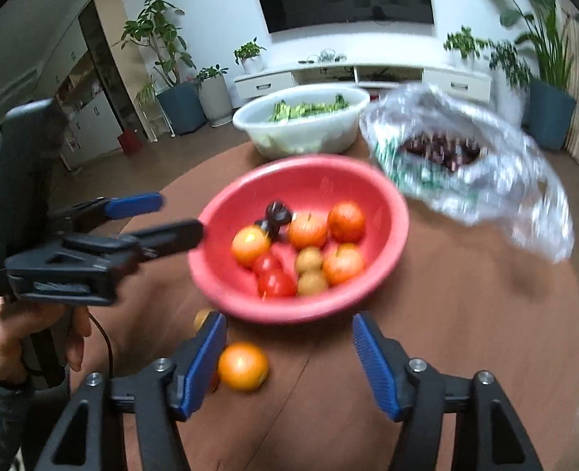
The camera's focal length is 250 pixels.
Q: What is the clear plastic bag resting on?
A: The clear plastic bag is resting on the brown table.
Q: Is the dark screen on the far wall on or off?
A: The screen looks off, as it is plain black.
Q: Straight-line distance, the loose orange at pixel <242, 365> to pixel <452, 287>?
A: 7.4 inches
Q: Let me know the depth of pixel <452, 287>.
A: It's about 7.4 inches away.
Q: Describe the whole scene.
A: A brown table holds a red bowl of small round fruit or vegetables, a white bowl with green pieces in it, and a clear plastic bag with dark items inside. Dark gripper jaws reach in from the bottom, and a hand holds another dark device with a blue part at the left. Behind the table are potted plants, a white cabinet and a dark screen on the wall.
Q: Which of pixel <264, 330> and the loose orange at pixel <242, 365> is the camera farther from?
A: That's pixel <264, 330>.
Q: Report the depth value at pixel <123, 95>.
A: The depth is 85.3 inches.
